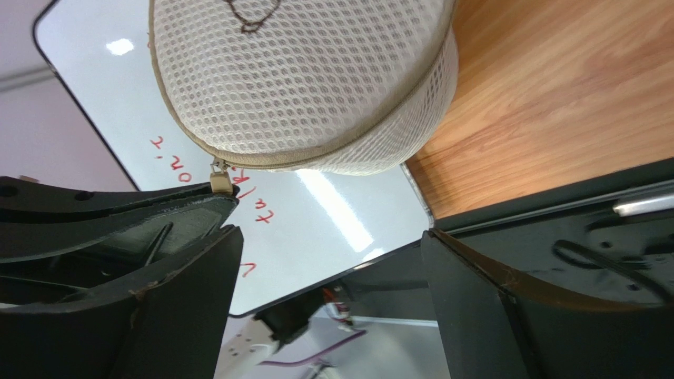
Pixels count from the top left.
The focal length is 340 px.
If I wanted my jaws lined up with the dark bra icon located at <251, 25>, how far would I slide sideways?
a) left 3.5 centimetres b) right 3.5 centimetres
a) left 3.5 centimetres
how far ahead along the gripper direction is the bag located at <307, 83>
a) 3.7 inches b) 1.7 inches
b) 1.7 inches
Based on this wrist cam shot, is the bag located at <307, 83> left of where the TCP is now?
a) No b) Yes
b) Yes
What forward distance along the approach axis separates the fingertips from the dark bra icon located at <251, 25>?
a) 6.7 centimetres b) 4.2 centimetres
a) 6.7 centimetres
